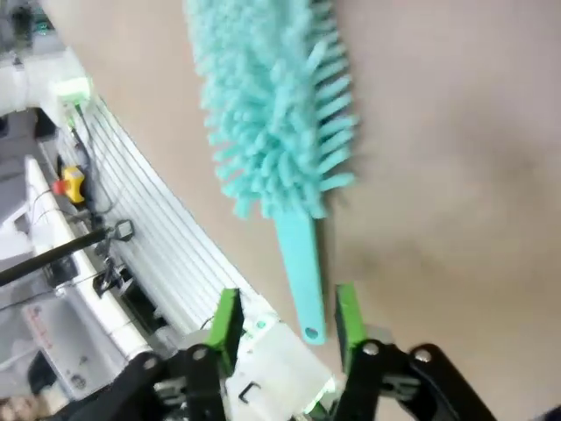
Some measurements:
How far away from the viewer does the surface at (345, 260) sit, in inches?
10.5 in.
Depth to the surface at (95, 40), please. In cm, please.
36.7 cm.
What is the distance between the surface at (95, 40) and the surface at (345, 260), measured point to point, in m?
0.460 m.
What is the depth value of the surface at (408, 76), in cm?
19.0 cm.
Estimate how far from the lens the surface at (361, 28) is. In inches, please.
7.6 in.
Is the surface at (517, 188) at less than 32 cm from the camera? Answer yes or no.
Yes.
